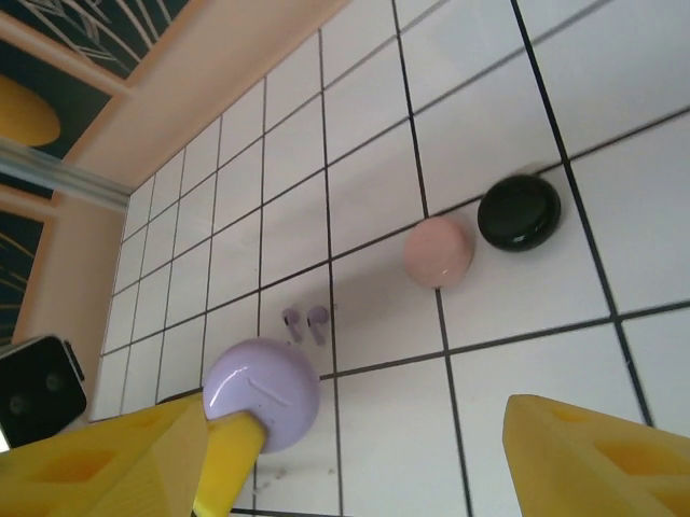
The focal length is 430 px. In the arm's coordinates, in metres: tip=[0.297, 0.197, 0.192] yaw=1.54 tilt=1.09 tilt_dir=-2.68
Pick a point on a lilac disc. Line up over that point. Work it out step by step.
Lilac disc: pixel (264, 377)
Where the gripper would land: (591, 437)
Offset right in the picture: about -0.076 m
Offset up in the picture: about 0.022 m
Picture right, in the arm's axes = (cos(yaw), sin(yaw)) = (cos(1.54), sin(1.54)) = (0.031, 1.000)
Picture up, in the arm's axes = (-sin(yaw), cos(yaw)) = (-1.000, 0.031)
Move = offset right * picture right + offset up * picture up = -0.076 * (0.031, 1.000) + 0.022 * (-1.000, 0.031) = (-0.024, -0.075) m
New position = tip + move = (0.297, 0.197) + (-0.024, -0.075) = (0.273, 0.122) m
Length of the move = sqrt((-0.024)^2 + (-0.075)^2) = 0.079 m
Lined up already (within 0.02 m)? 0.079 >= 0.02, so no
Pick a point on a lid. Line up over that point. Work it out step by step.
Lid: pixel (519, 214)
Where the gripper would land: (591, 437)
Offset right in the picture: about -0.006 m
Offset up in the picture: about 0.122 m
Picture right, in the arm's axes = (cos(yaw), sin(yaw)) = (cos(1.54), sin(1.54)) = (0.031, 1.000)
Picture up, in the arm's axes = (-sin(yaw), cos(yaw)) = (-1.000, 0.031)
Move = offset right * picture right + offset up * picture up = -0.006 * (0.031, 1.000) + 0.122 * (-1.000, 0.031) = (-0.122, -0.002) m
New position = tip + move = (0.297, 0.197) + (-0.122, -0.002) = (0.175, 0.195) m
Length of the move = sqrt((-0.122)^2 + (-0.002)^2) = 0.122 m
Lined up already (within 0.02 m)? 0.122 >= 0.02, so no
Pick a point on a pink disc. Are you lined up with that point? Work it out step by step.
Pink disc: pixel (439, 250)
Where the gripper would land: (591, 437)
Offset right in the picture: about -0.060 m
Offset up in the picture: about 0.117 m
Picture right, in the arm's axes = (cos(yaw), sin(yaw)) = (cos(1.54), sin(1.54)) = (0.031, 1.000)
Picture up, in the arm's axes = (-sin(yaw), cos(yaw)) = (-1.000, 0.031)
Move = offset right * picture right + offset up * picture up = -0.060 * (0.031, 1.000) + 0.117 * (-1.000, 0.031) = (-0.119, -0.056) m
New position = tip + move = (0.297, 0.197) + (-0.119, -0.056) = (0.178, 0.141) m
Length of the move = sqrt((-0.119)^2 + (-0.056)^2) = 0.132 m
Lined up (within 0.02 m)? 0.132 >= 0.02, so no
